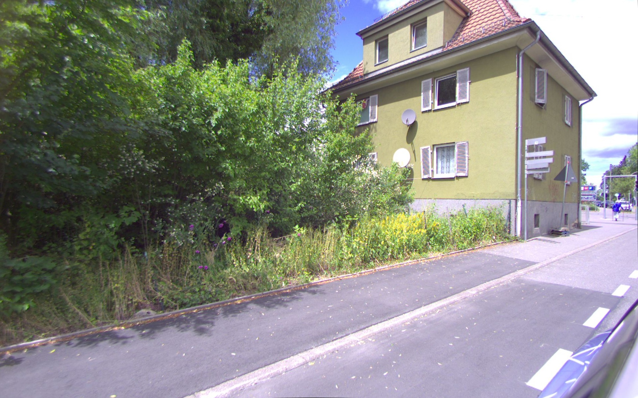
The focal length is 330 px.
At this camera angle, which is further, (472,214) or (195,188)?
(472,214)

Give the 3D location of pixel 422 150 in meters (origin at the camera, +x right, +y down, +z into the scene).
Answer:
(4.57, -1.81, 13.99)

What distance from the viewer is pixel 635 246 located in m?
10.6

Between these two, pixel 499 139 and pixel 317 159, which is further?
pixel 499 139

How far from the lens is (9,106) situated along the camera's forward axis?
315 centimetres

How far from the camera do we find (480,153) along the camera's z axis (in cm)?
1222

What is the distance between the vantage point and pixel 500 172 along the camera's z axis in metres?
11.7

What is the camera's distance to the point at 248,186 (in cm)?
637

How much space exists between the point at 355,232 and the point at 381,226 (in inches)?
25.2

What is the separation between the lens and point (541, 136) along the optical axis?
1090 centimetres

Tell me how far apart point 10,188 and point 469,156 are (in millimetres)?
12859

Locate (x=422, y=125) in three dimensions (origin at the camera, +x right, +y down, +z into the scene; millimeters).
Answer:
(4603, -2855, 14070)

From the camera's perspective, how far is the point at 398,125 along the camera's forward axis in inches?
590

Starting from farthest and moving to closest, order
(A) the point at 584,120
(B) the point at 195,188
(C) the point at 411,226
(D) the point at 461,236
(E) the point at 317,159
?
(A) the point at 584,120, (D) the point at 461,236, (C) the point at 411,226, (E) the point at 317,159, (B) the point at 195,188

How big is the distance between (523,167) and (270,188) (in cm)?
950

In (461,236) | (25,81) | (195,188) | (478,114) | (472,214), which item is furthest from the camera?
(478,114)

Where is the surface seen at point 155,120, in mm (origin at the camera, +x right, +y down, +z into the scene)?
(-2520, -1143, 5231)

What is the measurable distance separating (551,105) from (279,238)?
1337 cm

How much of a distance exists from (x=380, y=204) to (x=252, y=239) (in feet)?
19.1

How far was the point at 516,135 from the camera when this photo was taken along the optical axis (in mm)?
11325

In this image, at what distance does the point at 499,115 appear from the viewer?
11714 millimetres

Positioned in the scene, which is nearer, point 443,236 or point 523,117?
point 443,236

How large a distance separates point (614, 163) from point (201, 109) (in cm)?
8838
